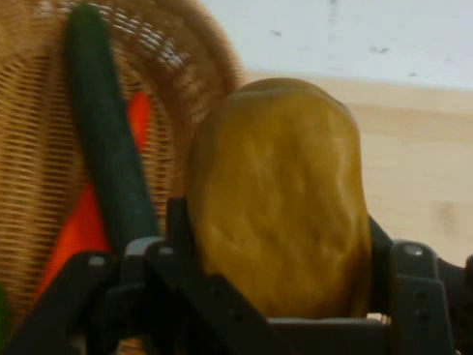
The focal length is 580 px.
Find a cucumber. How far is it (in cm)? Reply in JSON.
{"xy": [112, 159], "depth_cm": 37.4}
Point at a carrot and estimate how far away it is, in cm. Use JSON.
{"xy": [82, 233], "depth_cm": 37.9}
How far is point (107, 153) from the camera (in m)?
0.38
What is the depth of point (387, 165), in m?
0.45
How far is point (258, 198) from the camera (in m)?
0.14
